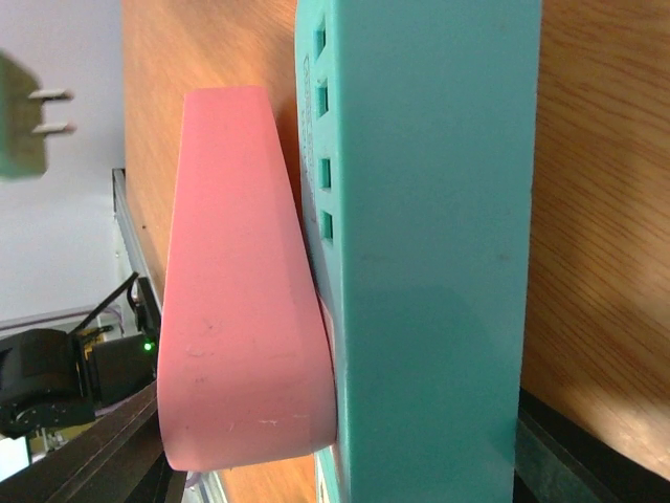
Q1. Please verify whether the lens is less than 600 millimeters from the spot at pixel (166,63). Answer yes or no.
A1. Yes.

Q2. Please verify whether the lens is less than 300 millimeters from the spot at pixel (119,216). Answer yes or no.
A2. No.

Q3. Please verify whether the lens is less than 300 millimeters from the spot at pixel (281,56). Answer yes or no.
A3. Yes.

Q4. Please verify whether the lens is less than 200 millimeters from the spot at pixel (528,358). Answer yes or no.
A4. Yes.

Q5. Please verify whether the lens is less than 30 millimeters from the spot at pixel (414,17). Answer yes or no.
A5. No.

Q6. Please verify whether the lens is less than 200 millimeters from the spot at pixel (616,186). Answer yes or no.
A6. Yes.

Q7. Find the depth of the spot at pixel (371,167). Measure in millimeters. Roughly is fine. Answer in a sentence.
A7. From the viewpoint of this photo, the spot at pixel (371,167) is 58 millimeters away.

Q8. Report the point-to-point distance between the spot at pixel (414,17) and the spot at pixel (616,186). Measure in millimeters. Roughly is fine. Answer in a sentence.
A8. The segment joining the spot at pixel (414,17) and the spot at pixel (616,186) has a length of 46 millimeters.

